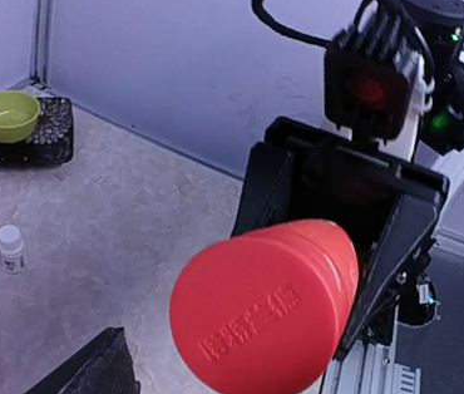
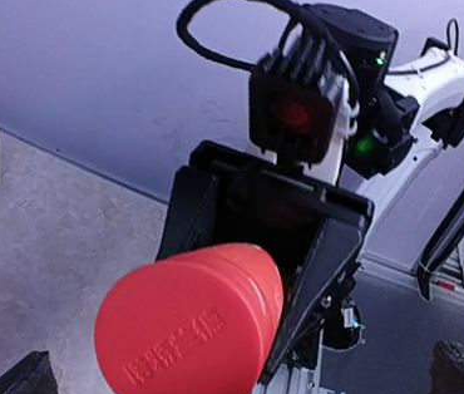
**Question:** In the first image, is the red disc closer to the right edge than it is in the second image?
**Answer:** Yes.

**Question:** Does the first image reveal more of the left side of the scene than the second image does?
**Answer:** Yes.

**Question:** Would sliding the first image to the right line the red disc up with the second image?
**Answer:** No.

